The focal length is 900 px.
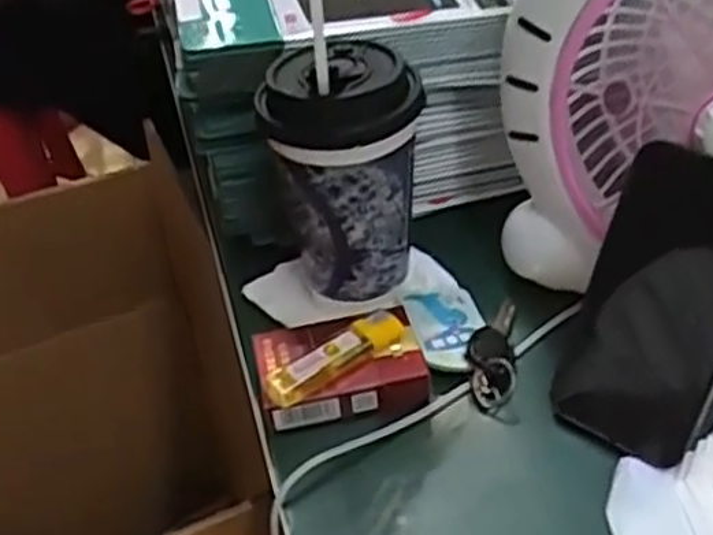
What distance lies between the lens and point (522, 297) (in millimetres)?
528

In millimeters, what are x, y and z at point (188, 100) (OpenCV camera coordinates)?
(-98, -97, 522)

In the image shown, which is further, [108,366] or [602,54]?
[108,366]

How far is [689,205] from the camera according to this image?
40.1cm

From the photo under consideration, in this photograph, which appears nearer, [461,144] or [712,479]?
[712,479]

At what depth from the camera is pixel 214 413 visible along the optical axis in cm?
103.2

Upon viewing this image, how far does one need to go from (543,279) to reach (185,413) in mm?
598

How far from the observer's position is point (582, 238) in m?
0.517

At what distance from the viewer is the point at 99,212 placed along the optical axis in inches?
31.22

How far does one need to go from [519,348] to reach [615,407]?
7.0 cm

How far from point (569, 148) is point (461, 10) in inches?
3.95

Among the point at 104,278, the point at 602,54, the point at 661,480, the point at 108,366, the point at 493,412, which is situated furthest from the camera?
the point at 108,366

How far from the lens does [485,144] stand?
56.2 centimetres

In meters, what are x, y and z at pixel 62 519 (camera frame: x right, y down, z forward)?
(-0.353, 0.302, 1.075)

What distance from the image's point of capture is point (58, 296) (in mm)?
863

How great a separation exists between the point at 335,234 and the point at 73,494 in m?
0.731

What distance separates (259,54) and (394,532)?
252 mm

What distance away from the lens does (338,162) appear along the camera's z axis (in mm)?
444

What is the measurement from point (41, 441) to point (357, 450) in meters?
0.653

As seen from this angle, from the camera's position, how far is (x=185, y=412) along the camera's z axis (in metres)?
1.024

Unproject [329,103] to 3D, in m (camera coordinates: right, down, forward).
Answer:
(-0.013, -0.077, 0.421)

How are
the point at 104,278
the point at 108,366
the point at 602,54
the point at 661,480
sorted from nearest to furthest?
the point at 661,480 → the point at 602,54 → the point at 104,278 → the point at 108,366

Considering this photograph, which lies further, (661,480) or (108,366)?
(108,366)
